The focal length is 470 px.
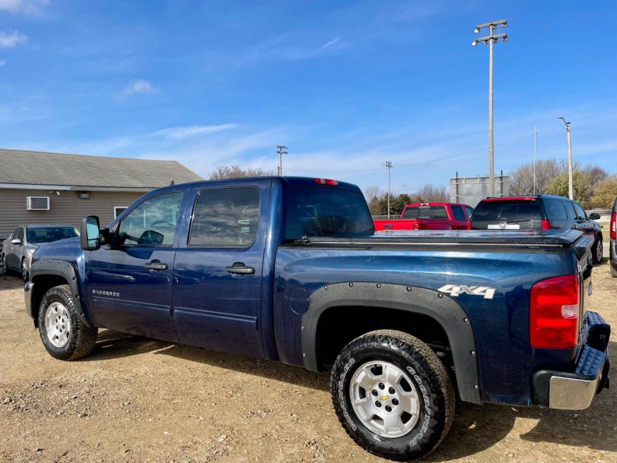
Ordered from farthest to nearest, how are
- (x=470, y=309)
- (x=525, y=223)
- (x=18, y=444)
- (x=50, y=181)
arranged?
(x=50, y=181) > (x=525, y=223) > (x=18, y=444) > (x=470, y=309)

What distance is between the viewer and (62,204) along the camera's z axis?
18.0 meters

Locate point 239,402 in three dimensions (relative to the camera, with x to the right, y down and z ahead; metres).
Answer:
(-0.59, 1.45, 3.96)

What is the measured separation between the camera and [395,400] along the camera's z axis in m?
3.00

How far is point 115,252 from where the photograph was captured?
4547 millimetres

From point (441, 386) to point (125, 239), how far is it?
327 cm

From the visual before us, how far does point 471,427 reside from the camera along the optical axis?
11.4ft

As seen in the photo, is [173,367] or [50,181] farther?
[50,181]

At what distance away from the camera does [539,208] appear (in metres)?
9.25

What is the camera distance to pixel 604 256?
49.4 feet

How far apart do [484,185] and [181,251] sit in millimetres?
20735

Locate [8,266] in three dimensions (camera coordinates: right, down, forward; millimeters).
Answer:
(-8478, 1001, 13234)

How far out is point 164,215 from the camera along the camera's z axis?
174 inches

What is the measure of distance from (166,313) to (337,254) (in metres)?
1.78

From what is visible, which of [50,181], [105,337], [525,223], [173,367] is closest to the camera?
[173,367]

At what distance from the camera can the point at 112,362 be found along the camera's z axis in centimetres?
505

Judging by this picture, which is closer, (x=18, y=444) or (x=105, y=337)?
(x=18, y=444)

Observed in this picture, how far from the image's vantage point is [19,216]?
16922 millimetres

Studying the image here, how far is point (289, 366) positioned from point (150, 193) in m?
2.24

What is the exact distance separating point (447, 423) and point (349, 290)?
98 cm

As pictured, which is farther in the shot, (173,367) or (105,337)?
(105,337)

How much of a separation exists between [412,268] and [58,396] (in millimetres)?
3352

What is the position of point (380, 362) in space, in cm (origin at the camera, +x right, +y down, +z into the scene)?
(46, 85, 301)
